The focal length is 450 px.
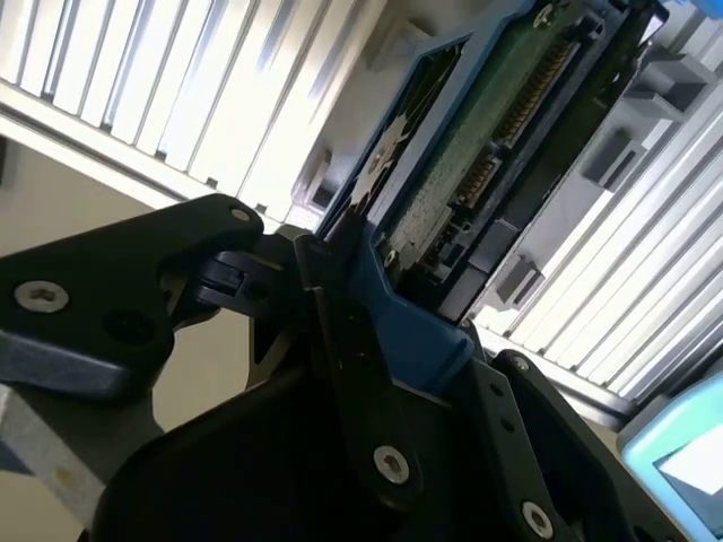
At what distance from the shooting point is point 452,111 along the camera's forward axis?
5.11 inches

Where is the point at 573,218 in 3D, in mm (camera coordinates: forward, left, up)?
(344, -165, 39)

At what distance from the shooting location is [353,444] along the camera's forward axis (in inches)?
2.59

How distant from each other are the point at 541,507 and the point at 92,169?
0.368m

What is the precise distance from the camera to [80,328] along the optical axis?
6.5 centimetres

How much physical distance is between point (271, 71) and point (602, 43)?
250mm

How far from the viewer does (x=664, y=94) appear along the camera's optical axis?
28.8cm

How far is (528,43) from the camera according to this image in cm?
11.2

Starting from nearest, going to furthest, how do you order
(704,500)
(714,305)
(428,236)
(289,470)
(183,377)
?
(289,470) → (428,236) → (714,305) → (704,500) → (183,377)

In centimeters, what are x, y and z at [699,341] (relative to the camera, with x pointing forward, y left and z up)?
(40.1, -30.9, -6.6)

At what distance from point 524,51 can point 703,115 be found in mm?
294

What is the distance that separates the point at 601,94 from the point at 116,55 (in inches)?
12.47

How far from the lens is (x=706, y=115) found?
1.039ft

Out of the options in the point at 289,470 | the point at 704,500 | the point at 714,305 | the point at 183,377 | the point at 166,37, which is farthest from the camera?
the point at 183,377

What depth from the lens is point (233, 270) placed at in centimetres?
10.6

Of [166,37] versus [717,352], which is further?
[717,352]

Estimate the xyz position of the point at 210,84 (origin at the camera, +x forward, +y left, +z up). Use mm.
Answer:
(310, 104, 129)

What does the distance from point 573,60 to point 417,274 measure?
6.2cm

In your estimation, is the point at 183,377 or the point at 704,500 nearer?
the point at 704,500

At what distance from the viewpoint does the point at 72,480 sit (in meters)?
0.058

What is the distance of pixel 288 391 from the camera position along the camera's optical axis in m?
0.081

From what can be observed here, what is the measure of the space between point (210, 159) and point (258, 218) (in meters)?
0.243

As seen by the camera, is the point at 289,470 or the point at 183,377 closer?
the point at 289,470
